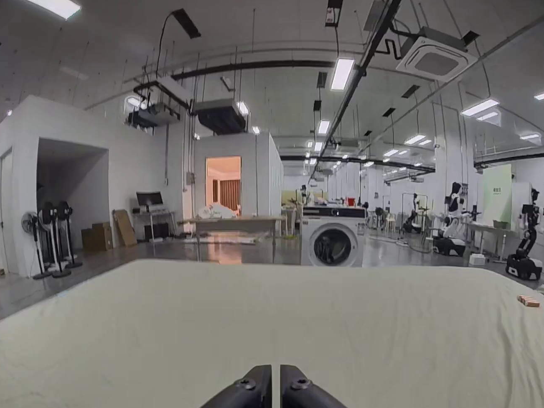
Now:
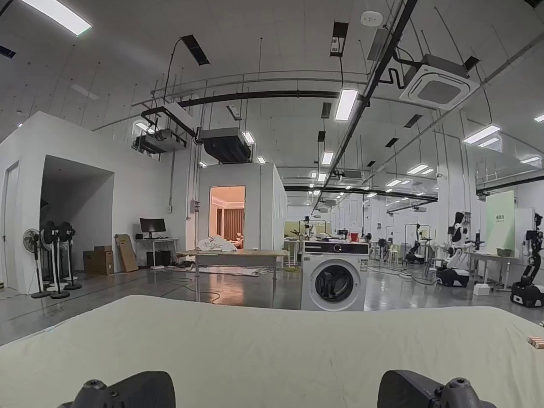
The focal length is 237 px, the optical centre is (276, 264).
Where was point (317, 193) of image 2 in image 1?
[313, 163]
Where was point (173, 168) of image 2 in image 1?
[167, 141]
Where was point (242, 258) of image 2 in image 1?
[242, 223]
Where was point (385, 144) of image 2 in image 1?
[382, 114]
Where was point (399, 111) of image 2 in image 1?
[396, 82]
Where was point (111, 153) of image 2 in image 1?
[104, 131]
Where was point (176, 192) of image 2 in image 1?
[172, 165]
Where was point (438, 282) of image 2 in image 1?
[434, 250]
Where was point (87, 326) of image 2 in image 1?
[99, 288]
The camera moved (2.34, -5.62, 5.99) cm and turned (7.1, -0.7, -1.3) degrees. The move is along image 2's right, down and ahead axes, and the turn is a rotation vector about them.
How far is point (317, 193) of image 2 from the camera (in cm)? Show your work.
Match in image 1: (313, 163)
Lens distortion: too large to triangulate
Depth ≈ 809.9 cm
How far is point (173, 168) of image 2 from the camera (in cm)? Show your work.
Match in image 1: (167, 141)
Lens distortion: too large to triangulate
Depth ≈ 615.8 cm
